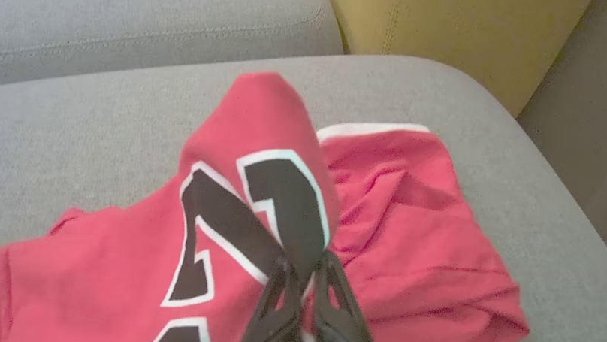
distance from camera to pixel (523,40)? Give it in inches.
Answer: 20.9 in
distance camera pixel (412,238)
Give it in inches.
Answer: 7.6 in
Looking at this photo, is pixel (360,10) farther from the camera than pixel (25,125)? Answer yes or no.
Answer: Yes
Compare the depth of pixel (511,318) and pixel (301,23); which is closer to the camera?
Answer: Pixel (511,318)
